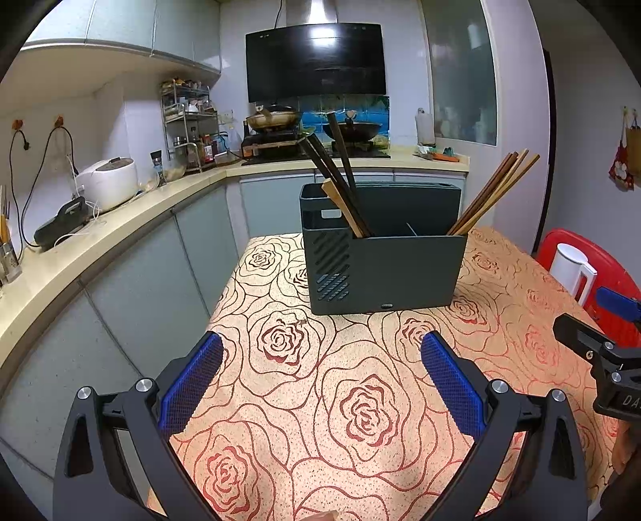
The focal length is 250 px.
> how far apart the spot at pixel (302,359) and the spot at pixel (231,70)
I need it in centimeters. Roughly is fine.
roughly 183cm
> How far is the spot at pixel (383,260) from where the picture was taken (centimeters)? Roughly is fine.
roughly 29cm
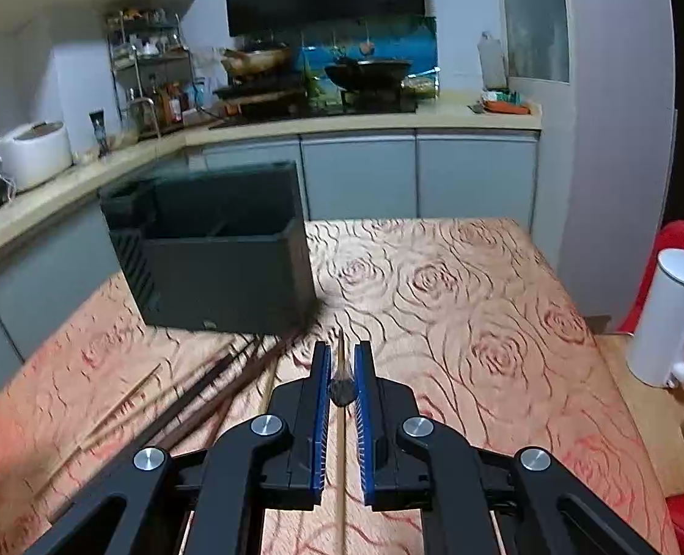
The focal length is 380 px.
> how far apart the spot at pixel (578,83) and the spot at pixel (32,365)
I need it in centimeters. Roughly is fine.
roughly 113cm
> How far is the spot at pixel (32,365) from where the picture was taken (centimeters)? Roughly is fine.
roughly 35cm
